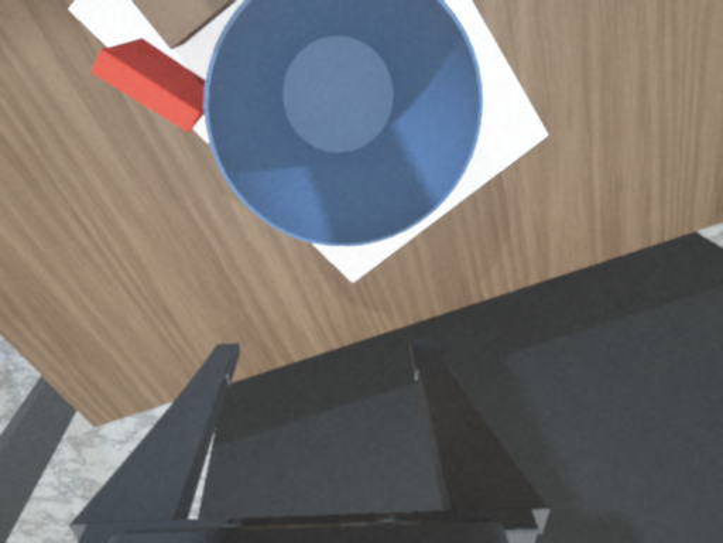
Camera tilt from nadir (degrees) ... 32
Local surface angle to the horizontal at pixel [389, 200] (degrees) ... 66
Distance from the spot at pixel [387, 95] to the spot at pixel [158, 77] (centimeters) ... 17.3
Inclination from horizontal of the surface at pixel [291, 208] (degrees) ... 69
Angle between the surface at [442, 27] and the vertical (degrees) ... 17
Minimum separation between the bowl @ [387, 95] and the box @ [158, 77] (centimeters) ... 0.6
